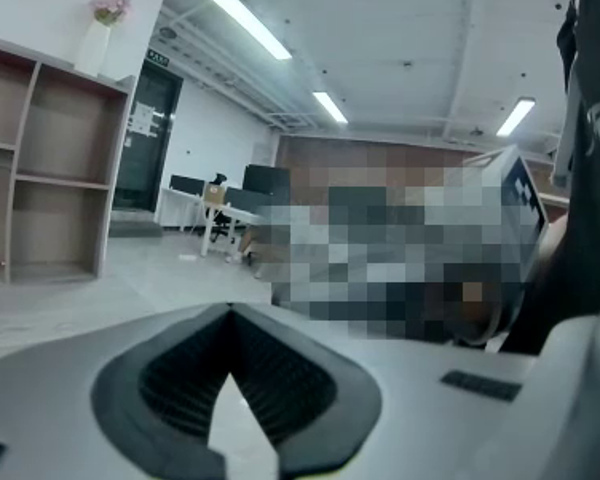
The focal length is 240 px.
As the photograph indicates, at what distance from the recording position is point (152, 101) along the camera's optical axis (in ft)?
5.995

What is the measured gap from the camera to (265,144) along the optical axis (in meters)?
3.539

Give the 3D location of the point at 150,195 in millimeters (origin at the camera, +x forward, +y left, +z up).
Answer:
(2196, 1569, 440)

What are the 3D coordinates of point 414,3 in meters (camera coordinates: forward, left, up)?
(0.996, -0.770, 1.267)

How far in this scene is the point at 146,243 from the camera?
1.927 m

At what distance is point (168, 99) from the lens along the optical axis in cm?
197.4

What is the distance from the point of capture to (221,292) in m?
1.555

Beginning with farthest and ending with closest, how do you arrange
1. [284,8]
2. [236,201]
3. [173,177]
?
1. [173,177]
2. [236,201]
3. [284,8]

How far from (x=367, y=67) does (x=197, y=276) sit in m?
2.225

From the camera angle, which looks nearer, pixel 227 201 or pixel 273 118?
pixel 227 201

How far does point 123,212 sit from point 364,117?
10.245ft

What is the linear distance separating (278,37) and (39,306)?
5.297 ft

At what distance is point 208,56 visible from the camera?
176.9 cm

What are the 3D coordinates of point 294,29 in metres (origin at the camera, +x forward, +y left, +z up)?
(1.352, -0.057, 1.481)

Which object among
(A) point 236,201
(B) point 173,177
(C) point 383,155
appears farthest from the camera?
(C) point 383,155

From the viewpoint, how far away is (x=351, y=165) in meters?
3.360

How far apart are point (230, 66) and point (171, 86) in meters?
0.741

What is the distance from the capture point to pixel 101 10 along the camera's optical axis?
19.4 centimetres

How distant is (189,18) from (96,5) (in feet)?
5.191

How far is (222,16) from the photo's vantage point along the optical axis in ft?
3.845

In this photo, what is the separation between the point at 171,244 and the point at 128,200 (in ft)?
2.162

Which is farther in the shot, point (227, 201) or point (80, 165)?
point (227, 201)
